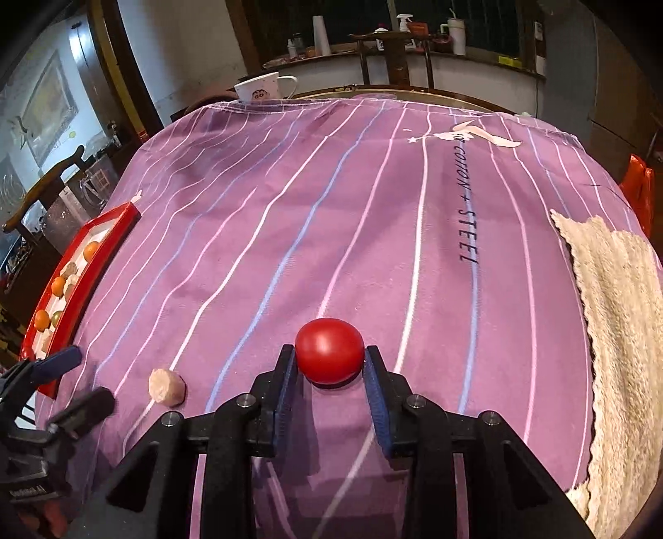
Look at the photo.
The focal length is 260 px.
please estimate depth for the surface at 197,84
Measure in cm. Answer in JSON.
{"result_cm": 117.6}
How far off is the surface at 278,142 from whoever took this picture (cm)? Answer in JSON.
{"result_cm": 32.6}
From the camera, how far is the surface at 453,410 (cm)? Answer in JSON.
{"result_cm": 10.3}
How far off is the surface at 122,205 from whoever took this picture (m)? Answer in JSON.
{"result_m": 0.293}
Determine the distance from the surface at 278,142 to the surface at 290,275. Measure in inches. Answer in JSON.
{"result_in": 10.2}
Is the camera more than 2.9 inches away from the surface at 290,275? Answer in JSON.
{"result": true}
